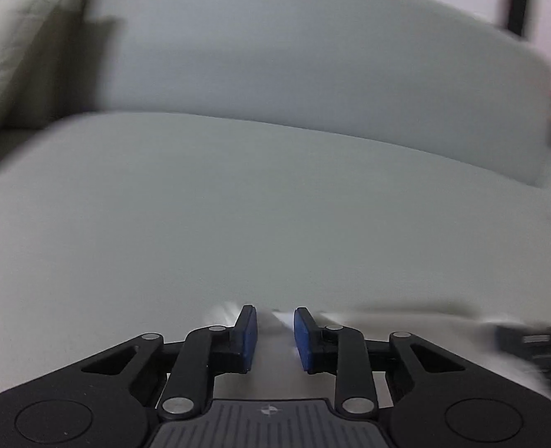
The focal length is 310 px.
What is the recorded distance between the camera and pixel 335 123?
39.1 centimetres

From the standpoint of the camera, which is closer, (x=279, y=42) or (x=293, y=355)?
(x=293, y=355)

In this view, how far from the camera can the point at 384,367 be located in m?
0.090

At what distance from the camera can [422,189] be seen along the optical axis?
28.3 cm

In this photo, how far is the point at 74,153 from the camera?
29.3cm

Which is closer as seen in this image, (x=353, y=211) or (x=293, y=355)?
(x=293, y=355)

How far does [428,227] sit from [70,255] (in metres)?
0.276

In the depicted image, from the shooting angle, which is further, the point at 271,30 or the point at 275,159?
the point at 271,30

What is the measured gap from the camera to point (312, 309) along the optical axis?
0.547 ft

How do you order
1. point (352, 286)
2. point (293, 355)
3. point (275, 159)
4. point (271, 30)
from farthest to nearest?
point (271, 30)
point (275, 159)
point (352, 286)
point (293, 355)

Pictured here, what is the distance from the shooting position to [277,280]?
180mm

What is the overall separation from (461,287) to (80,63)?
2.044 ft

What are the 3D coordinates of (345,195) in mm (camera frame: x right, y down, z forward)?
(59, -25, 258)

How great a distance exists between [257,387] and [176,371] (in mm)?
64

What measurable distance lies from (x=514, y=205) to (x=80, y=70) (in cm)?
68.9

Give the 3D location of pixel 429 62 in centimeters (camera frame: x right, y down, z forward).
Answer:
(20.7, -22.3, 34.2)

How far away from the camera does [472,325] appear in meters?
0.156

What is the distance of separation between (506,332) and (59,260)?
0.303 metres

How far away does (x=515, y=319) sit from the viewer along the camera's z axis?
0.545ft

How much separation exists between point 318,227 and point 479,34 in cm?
39.3

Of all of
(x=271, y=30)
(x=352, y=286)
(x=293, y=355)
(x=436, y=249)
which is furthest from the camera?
(x=271, y=30)

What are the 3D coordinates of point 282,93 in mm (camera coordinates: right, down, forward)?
(10, -175, 390)

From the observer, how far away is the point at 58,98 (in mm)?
419
